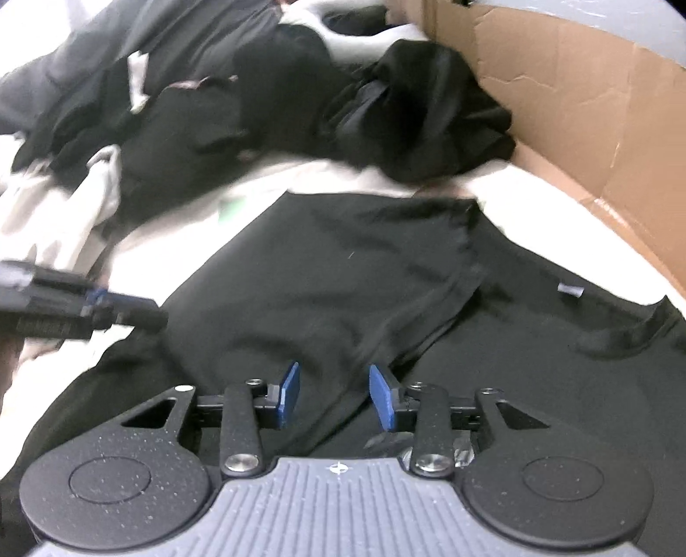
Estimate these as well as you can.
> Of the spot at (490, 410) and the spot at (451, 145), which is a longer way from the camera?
The spot at (451, 145) is farther.
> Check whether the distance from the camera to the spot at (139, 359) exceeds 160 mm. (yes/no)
yes
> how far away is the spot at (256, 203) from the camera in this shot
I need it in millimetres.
Estimated at 353 mm.
